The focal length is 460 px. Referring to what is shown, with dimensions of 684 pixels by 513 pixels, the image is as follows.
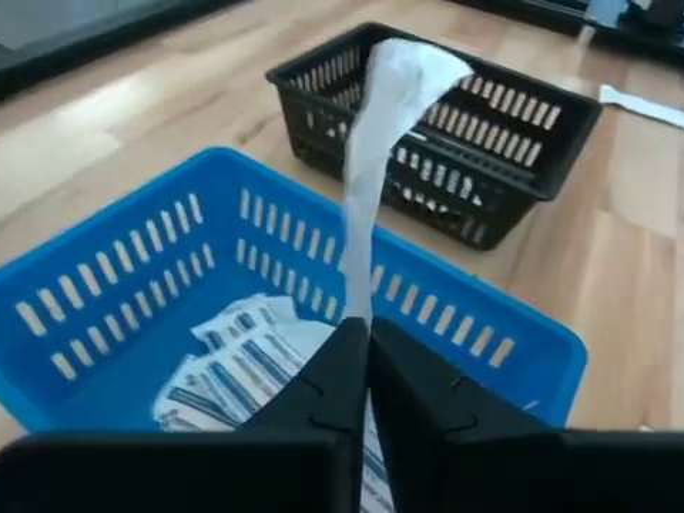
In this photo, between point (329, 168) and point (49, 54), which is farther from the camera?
point (49, 54)

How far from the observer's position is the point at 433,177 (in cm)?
22.6

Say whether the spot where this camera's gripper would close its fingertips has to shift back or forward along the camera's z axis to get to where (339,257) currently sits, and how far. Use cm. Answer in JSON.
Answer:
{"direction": "forward", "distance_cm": 6.7}

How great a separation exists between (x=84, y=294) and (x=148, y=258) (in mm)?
27

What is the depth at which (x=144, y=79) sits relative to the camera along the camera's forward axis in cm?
33.3

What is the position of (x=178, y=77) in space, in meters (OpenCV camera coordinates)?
(-0.122, -0.134, 0.340)

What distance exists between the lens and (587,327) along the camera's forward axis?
0.22m

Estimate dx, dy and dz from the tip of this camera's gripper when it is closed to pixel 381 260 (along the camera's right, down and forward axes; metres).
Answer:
(0.007, -0.019, 0.056)

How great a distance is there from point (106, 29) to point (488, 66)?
288 millimetres

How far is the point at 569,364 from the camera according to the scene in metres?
0.14

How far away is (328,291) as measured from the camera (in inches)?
7.45

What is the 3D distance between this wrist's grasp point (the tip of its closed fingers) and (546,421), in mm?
56

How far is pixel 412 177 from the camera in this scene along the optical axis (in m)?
0.23

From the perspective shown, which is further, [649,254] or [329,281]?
[649,254]

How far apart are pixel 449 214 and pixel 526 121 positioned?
0.314 ft

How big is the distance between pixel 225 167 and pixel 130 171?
107 millimetres

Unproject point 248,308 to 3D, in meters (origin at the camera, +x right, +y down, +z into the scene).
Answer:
(-0.039, 0.022, 0.192)

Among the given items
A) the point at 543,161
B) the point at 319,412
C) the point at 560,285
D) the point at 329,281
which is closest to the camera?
the point at 319,412

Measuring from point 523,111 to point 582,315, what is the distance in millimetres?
130

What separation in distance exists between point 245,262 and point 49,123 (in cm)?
17.7

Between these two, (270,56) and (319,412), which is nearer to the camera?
(319,412)

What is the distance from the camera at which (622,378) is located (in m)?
0.20

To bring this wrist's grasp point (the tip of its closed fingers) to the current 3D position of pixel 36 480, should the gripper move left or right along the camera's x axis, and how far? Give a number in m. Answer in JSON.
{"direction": "left", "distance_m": 0.030}

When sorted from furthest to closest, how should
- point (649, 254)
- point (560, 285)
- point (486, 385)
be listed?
point (649, 254)
point (560, 285)
point (486, 385)

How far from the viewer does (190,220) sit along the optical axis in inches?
7.20

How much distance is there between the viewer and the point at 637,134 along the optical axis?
0.36 m

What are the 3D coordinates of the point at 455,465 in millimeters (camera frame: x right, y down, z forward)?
(14, 25, 55)
